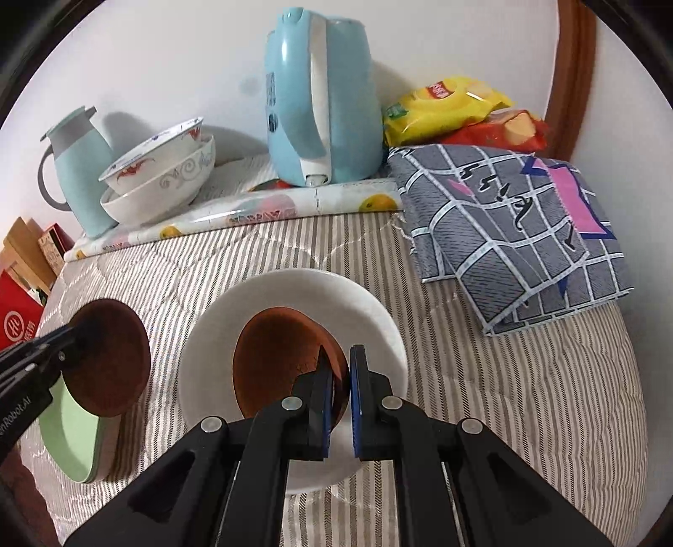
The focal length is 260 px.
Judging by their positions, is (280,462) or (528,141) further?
(528,141)

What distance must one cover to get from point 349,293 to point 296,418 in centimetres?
8.4

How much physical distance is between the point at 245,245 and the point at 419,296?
0.586ft

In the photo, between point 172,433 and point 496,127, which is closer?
point 172,433

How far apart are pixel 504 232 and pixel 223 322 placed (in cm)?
22.3

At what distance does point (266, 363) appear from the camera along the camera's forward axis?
0.126 meters

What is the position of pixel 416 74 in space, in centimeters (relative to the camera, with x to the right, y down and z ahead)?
(11.3, -32.4, 28.4)

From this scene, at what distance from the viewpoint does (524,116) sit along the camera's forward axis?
0.651ft

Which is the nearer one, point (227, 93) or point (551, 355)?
point (551, 355)

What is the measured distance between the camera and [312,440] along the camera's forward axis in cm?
6.6

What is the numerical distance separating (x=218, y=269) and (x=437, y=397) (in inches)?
8.93

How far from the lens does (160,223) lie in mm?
265

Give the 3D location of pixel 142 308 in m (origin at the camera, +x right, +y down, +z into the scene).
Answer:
(-0.217, 0.024, 0.217)

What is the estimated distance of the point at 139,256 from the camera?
0.265 m

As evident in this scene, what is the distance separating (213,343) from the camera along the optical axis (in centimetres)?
13.9

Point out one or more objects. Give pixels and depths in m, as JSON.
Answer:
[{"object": "white bowl", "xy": [370, 312], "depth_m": 0.139}, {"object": "grey checked cloth", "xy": [517, 227], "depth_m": 0.193}]

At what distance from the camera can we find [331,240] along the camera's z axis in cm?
24.9

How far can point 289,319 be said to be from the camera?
12.5 centimetres
